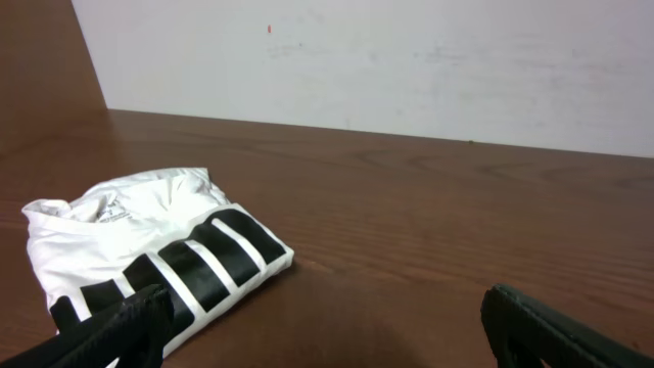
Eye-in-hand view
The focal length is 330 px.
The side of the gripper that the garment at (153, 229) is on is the left.
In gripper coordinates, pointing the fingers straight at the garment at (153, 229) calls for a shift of 16.2 centimeters left and 9.9 centimeters down.
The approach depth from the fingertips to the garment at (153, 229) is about 18.4 centimeters.
